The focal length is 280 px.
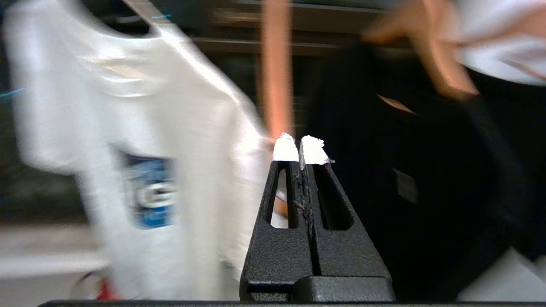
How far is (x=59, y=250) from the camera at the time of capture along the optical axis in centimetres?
128.0

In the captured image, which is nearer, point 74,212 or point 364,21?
point 364,21

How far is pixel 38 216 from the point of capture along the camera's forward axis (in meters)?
1.246

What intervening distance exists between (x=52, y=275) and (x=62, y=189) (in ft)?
1.493

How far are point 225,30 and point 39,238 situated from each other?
1188 mm

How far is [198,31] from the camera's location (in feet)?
2.981

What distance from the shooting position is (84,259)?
4.302 feet

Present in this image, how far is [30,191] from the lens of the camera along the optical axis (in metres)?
1.184

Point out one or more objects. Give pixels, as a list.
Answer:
- black garment [418, 171]

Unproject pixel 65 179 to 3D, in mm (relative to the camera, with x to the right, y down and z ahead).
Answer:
(-895, 109, 1181)

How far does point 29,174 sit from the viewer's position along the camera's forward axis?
1145 millimetres

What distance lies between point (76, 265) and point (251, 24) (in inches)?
53.38

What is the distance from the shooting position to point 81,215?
4.094 feet

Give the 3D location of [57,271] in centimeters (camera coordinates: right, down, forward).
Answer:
(-103.6, 56.2, 131.3)

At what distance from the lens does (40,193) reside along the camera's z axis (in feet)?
3.914

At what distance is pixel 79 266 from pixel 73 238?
0.728ft
